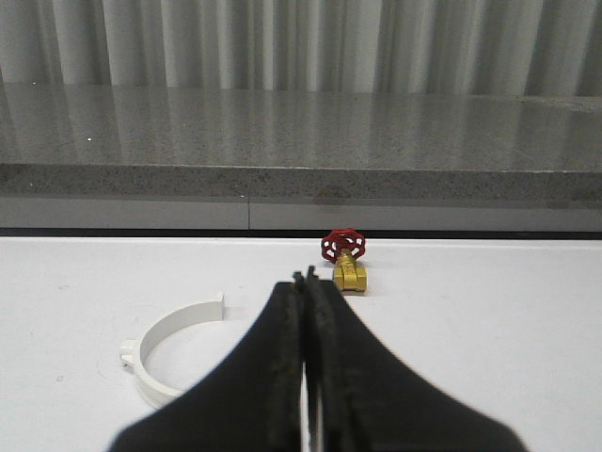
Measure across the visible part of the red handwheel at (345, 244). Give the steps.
Physical span ≈ 4.8 cm
Edge pixels: (322, 247), (364, 243)
Apparent span = √((364 − 322)² + (247 − 243)²) = 42 px
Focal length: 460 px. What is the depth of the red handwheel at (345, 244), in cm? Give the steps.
Depth = focal length × physical span ÷ apparent span = 460 × 4.8 ÷ 42 = 52.6 cm
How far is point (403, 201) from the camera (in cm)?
58.5
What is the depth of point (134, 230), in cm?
59.7
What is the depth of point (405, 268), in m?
0.532
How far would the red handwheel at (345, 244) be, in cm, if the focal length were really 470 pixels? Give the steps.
Depth = focal length × physical span ÷ apparent span = 470 × 4.8 ÷ 42 = 53.7 cm
